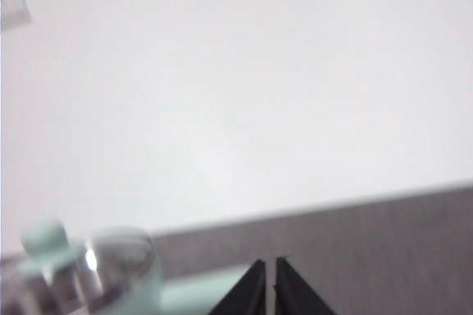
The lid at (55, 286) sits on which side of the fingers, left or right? Left
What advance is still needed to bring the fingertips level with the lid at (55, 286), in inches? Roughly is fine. Approximately 5 in
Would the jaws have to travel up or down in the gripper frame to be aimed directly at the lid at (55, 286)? Down
